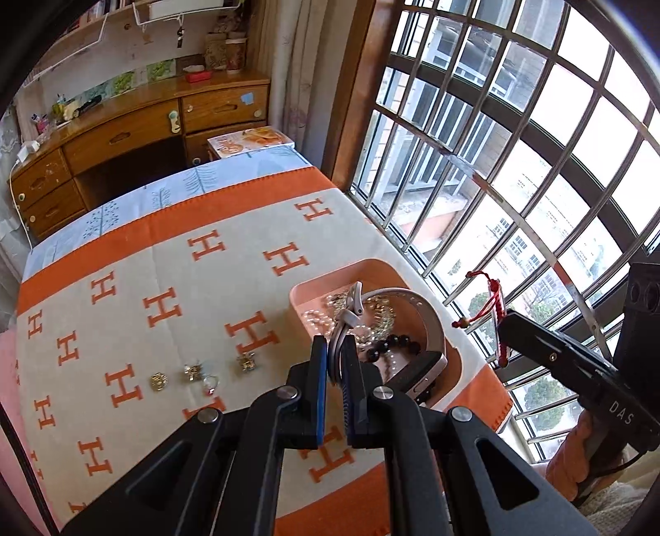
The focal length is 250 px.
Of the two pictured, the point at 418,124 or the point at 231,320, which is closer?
the point at 231,320

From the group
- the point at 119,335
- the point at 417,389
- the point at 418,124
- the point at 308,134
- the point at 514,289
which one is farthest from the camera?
the point at 308,134

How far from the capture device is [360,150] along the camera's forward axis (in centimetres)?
85.9

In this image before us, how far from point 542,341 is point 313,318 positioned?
0.229m

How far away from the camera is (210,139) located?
2.227 ft

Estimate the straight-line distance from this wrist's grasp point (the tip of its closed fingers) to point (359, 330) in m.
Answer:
0.150

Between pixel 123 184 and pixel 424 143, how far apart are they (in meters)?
1.100

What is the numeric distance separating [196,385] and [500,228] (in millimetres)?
667

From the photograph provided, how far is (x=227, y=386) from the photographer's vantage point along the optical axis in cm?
23.0

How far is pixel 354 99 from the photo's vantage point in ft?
2.201

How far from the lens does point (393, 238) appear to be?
882 mm

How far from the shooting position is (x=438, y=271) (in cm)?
75.6

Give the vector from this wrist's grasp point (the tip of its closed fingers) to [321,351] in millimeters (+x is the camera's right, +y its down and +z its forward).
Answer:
(-3, -4, -24)

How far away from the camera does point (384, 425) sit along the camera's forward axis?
68 millimetres

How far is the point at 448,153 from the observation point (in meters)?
0.547

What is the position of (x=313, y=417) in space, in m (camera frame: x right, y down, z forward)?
(-0.005, 0.044, 0.072)

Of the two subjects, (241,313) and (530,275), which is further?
(530,275)

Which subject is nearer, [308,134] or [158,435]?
[158,435]

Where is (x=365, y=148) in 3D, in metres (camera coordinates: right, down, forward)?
(0.137, -0.492, 0.850)

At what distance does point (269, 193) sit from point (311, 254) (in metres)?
0.146

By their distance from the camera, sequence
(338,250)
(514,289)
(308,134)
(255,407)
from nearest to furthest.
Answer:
(255,407)
(338,250)
(514,289)
(308,134)

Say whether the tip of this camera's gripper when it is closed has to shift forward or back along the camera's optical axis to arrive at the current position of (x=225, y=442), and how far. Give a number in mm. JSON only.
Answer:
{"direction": "back", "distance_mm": 69}

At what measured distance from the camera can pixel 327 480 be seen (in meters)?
0.191

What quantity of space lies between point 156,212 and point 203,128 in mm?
637

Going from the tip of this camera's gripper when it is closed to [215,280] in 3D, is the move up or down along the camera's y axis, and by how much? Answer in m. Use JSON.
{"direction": "up", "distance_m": 0.034}

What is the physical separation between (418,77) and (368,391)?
0.797m

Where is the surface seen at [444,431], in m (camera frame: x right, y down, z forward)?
(0.037, 0.048, 0.063)
